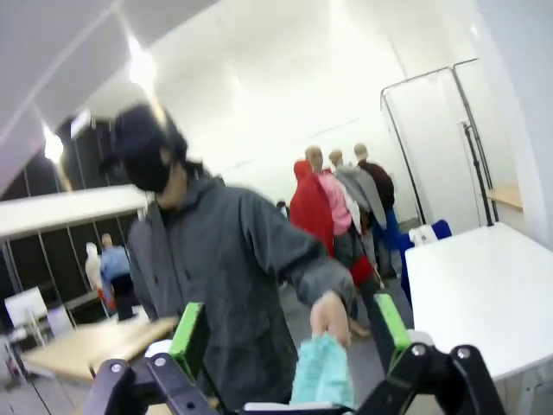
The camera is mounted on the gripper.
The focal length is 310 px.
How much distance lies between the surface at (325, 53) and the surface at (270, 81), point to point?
130 cm
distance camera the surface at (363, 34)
552 cm
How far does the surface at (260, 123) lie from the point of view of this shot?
648 cm
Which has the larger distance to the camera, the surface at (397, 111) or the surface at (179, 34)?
the surface at (179, 34)
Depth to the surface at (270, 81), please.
618 cm
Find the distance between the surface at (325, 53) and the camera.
579 cm
